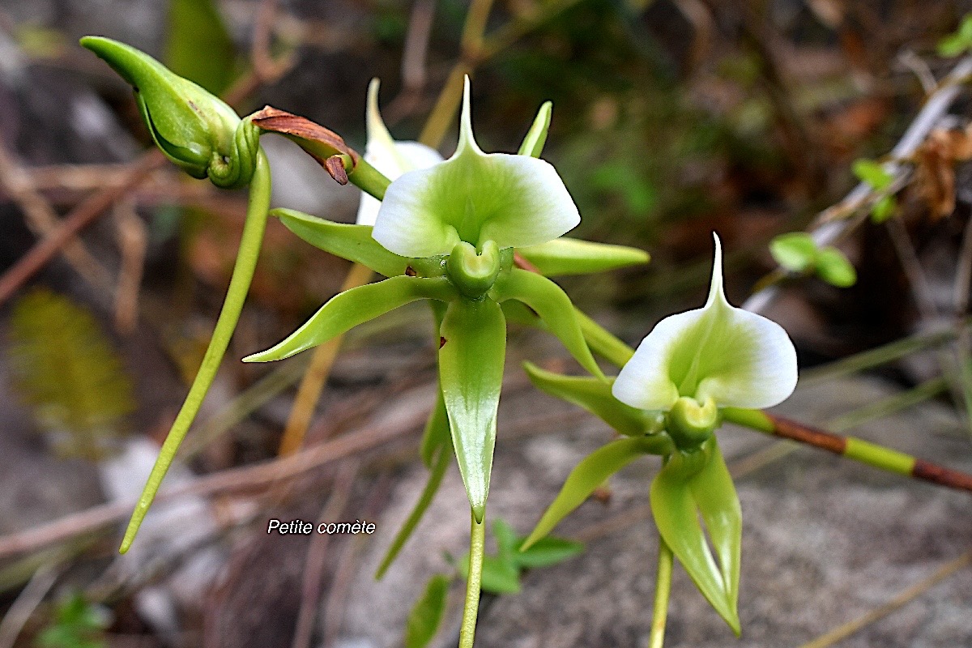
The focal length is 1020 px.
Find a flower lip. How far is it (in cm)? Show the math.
Pixel: (475, 200)
Endpoints: (379, 212), (568, 193)
Size in the image = √((568 - 379)² + (212 - 193)²) = 190 px
True size ≈ 2.7 cm
Distance from the camera = focal length × true size / size in the image = 1020 × 2.7 / 190 = 14.5 cm
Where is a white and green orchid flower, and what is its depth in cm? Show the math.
Pixel: (681, 428)
Endpoints: (699, 589), (716, 236)
Size in the image = √((716 - 699)² + (589 - 236)²) = 353 px
True size ≈ 5.5 cm
Distance from the camera = focal length × true size / size in the image = 1020 × 5.5 / 353 = 15.9 cm
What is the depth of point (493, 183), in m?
0.144
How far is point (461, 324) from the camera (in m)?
0.155
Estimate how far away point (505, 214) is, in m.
0.148
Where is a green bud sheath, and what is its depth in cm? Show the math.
Pixel: (184, 117)
Endpoints: (87, 36), (252, 176)
Size in the image = √((252 - 87)² + (176 - 36)²) = 216 px
True size ≈ 3.1 cm
Distance from the camera = focal length × true size / size in the image = 1020 × 3.1 / 216 = 14.6 cm
